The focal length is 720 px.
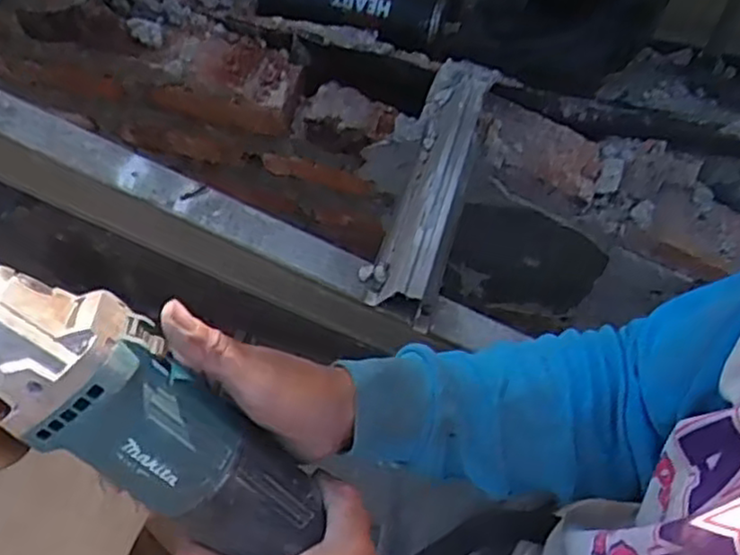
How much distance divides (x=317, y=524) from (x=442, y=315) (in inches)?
11.08

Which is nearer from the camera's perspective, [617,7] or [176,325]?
[176,325]

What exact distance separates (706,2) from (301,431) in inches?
25.71

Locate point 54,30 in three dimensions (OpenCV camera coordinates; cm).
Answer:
(-36.0, -28.1, 81.7)

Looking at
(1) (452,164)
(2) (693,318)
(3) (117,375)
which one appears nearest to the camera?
(3) (117,375)

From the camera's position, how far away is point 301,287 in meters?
0.639

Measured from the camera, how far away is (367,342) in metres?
0.683

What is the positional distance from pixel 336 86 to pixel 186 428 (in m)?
0.582

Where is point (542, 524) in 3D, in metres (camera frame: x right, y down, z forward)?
(0.144, 0.206, 0.598)

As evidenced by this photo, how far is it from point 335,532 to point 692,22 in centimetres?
69.0

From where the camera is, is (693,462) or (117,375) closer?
(117,375)

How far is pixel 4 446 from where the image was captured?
332 mm

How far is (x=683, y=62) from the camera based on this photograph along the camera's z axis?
2.934ft

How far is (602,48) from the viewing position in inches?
32.24

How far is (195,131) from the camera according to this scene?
0.896 m

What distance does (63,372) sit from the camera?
0.314m

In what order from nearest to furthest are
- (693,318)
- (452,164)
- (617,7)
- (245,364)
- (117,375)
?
(117,375)
(245,364)
(693,318)
(452,164)
(617,7)

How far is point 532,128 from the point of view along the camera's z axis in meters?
0.806

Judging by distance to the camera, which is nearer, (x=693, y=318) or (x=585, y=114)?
(x=693, y=318)

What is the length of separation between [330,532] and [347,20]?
0.629 meters

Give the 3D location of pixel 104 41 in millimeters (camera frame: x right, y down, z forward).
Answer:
(-304, -270, 821)

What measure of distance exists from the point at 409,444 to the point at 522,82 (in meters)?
0.526

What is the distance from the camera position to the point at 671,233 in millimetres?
825
